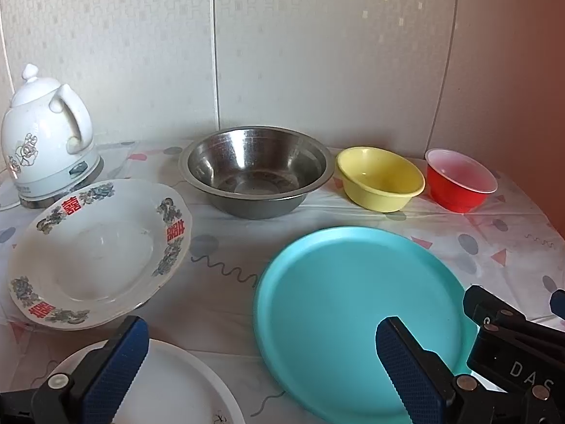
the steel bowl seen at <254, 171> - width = 16.1 centimetres
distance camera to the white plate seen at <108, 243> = 29.2 centimetres
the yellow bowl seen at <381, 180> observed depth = 38.8 centimetres
